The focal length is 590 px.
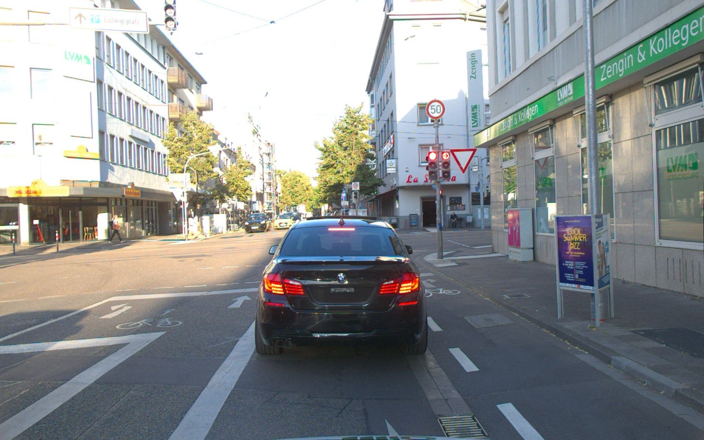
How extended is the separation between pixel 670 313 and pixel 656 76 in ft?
12.2

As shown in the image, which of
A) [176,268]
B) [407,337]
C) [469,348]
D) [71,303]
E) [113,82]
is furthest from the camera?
[113,82]

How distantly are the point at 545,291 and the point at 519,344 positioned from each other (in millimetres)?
3485

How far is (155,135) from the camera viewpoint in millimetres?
48958

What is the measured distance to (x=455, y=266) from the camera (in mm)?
15412

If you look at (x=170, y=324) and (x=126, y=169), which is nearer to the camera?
(x=170, y=324)

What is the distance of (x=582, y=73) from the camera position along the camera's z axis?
12.2 meters

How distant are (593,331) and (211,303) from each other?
636 centimetres

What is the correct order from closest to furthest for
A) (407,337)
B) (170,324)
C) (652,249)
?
(407,337) < (170,324) < (652,249)

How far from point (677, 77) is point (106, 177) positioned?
1389 inches

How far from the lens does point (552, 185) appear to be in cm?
1512

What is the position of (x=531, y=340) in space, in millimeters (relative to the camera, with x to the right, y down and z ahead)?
(1993, 1356, 6792)

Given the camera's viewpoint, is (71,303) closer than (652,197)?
No

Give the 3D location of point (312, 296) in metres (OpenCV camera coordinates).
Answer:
(-0.44, 0.74, 5.71)

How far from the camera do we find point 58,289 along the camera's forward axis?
43.3 ft

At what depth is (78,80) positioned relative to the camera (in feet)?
116

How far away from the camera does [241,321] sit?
28.4 ft

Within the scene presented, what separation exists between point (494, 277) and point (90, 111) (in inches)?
1221

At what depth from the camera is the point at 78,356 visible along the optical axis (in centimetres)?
659

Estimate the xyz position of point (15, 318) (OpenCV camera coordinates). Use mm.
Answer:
(-5383, 1538, 9322)

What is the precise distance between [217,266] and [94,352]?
425 inches

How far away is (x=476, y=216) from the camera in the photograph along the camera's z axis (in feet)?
154

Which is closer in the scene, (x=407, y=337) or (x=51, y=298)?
(x=407, y=337)
